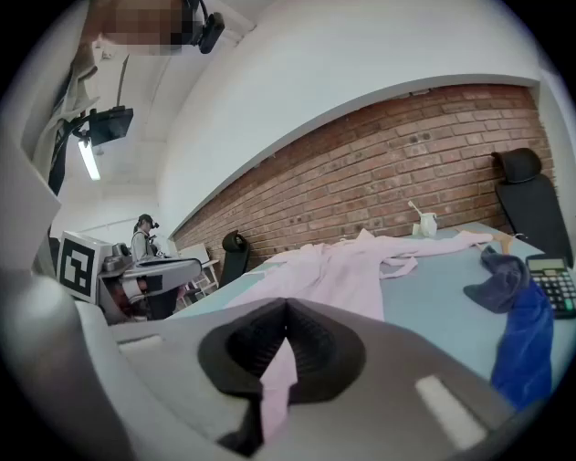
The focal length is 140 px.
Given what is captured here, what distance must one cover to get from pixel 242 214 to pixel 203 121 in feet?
3.363

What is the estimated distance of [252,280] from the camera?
2.039 ft

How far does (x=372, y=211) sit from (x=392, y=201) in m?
0.110

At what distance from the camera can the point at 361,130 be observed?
1.823 ft

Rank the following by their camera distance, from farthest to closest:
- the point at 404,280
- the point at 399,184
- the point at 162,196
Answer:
the point at 162,196 > the point at 399,184 > the point at 404,280

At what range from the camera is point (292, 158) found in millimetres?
797

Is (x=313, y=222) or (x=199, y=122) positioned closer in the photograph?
(x=313, y=222)

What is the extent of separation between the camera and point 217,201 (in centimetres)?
134.4

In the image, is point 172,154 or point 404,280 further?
point 172,154

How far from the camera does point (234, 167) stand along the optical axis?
896 mm

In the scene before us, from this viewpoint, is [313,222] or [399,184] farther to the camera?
[313,222]

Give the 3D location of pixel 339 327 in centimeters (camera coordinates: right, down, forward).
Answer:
(2.8, 5.3, 6.4)

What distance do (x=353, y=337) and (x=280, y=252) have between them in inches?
38.07

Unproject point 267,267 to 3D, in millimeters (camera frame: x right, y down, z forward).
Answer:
(-114, 208, 762)

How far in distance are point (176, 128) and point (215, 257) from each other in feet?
6.509

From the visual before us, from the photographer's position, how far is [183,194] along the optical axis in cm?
152.3

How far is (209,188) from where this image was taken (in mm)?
1136

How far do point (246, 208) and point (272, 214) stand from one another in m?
0.275

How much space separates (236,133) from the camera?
0.806 meters

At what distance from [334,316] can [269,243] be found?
98.9cm

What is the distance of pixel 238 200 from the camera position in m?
1.150

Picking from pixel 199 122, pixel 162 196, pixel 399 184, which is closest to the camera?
pixel 399 184

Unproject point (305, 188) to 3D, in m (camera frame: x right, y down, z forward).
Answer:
(0.104, -0.252, 0.799)
